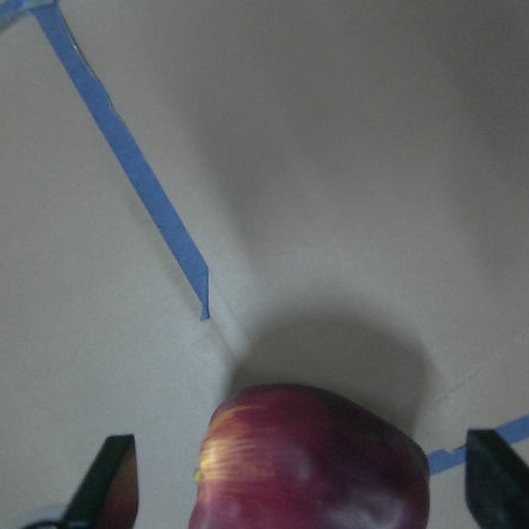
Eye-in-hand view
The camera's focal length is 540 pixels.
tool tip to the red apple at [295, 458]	1.3 centimetres
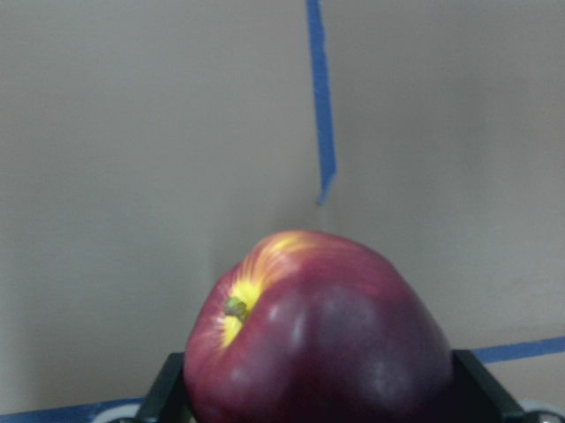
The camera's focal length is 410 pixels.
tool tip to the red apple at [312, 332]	4.7 centimetres
